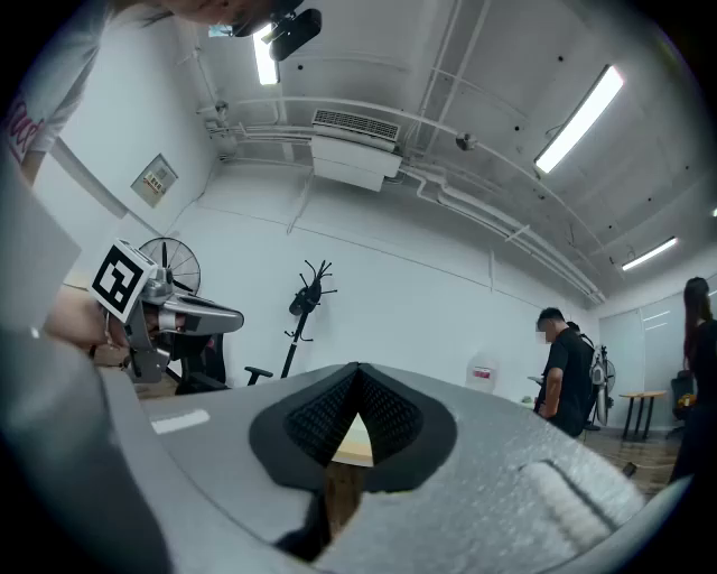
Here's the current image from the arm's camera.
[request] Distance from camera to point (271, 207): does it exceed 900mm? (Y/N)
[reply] Y
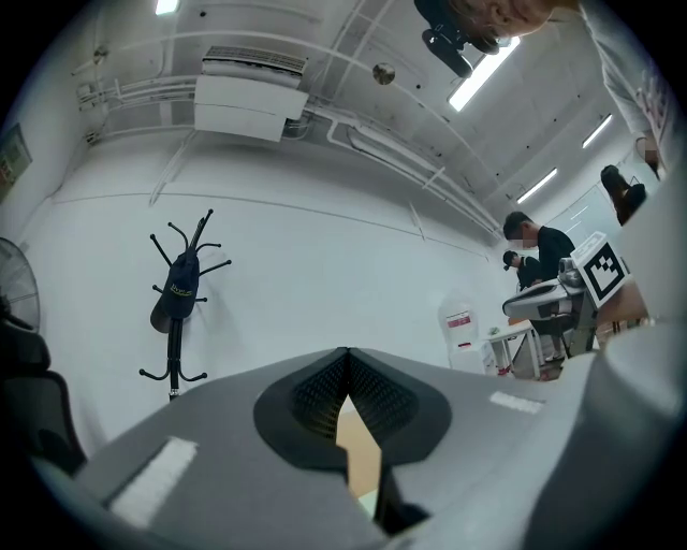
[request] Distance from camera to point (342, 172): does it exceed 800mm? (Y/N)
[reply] Y
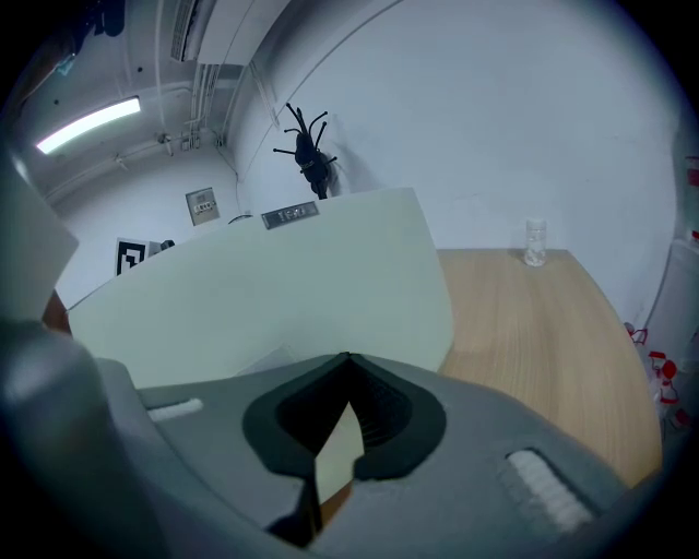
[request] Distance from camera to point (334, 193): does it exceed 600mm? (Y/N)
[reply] Y
